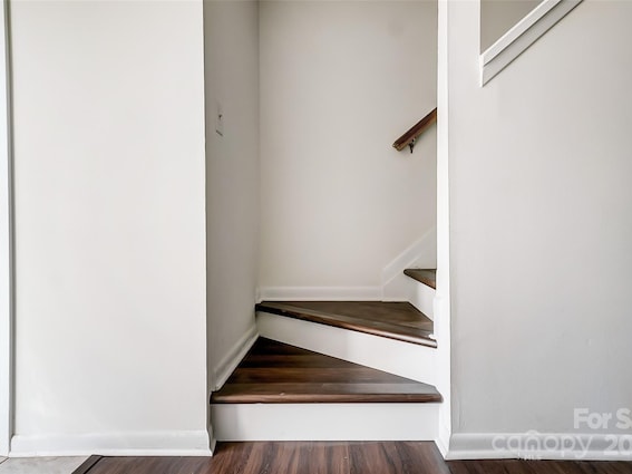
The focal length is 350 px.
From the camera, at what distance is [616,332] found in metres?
1.14

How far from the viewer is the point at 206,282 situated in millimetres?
1206

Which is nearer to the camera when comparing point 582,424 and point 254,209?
point 582,424

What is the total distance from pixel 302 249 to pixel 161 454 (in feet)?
3.83

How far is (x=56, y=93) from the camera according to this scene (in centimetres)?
122

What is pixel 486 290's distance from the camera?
1166 millimetres

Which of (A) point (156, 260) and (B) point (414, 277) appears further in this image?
(B) point (414, 277)

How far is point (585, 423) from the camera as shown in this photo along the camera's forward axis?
1.14 meters

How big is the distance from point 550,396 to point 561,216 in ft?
2.02

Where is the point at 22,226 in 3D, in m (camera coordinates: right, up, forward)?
(-1.00, 0.03, 1.23)

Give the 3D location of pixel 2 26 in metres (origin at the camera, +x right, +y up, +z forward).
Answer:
(-1.05, 0.71, 1.21)

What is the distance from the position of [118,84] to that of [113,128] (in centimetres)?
15

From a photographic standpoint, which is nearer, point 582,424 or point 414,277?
point 582,424

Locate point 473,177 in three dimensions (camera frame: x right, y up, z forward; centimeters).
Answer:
(54, 20, 117)

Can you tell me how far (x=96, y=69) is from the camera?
121 centimetres

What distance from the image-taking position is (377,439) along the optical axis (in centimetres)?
124

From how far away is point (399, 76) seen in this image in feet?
6.56

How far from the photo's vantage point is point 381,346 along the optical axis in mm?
1437

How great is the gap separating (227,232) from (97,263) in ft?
1.51

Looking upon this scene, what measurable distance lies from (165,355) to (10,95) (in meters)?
1.02

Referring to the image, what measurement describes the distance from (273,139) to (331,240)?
68 centimetres
